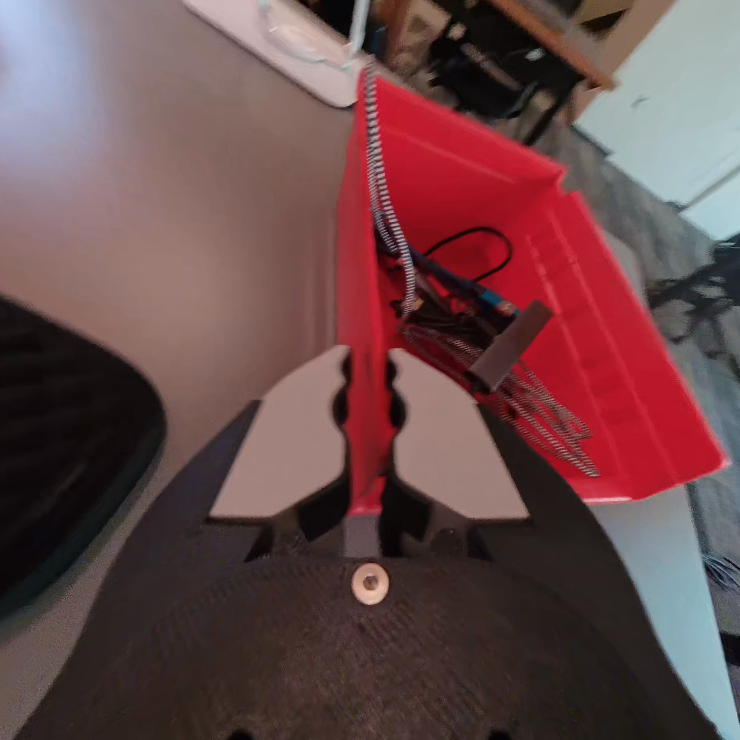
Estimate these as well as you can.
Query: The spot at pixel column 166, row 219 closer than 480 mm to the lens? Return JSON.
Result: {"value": true}
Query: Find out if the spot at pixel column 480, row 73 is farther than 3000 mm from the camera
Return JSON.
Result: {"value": false}
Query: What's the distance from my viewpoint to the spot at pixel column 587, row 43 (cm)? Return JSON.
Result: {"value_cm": 132.3}
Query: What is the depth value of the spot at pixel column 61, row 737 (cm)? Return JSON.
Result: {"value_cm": 3.8}
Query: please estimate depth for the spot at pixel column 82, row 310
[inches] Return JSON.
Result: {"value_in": 7.2}
